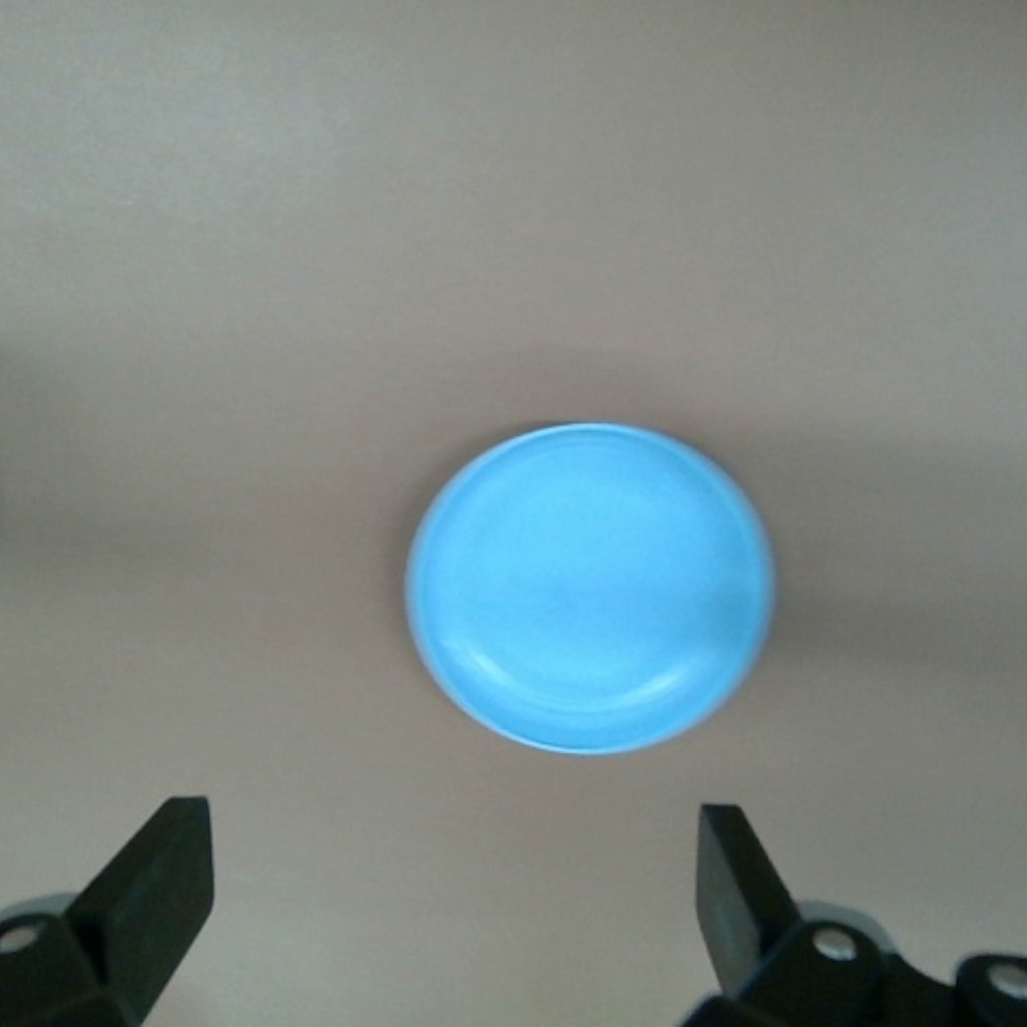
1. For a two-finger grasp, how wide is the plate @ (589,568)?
about 20.1cm
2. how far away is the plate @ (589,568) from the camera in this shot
about 47.4cm
